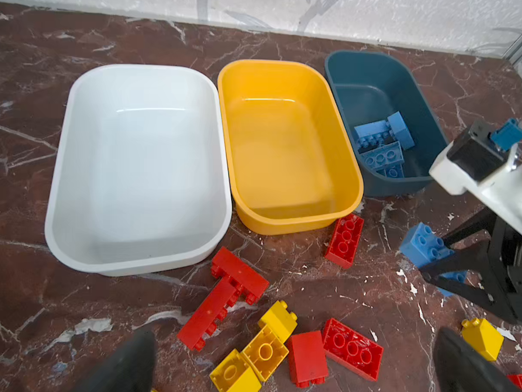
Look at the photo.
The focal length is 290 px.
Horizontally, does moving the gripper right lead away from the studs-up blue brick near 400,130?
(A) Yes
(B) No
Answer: B
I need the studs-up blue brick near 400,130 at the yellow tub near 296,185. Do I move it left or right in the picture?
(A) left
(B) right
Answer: A
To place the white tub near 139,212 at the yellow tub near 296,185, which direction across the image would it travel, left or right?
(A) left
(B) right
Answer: B
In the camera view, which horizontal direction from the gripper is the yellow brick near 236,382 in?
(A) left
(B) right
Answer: A
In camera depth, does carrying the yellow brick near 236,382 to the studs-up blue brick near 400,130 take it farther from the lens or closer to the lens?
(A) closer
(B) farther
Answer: B
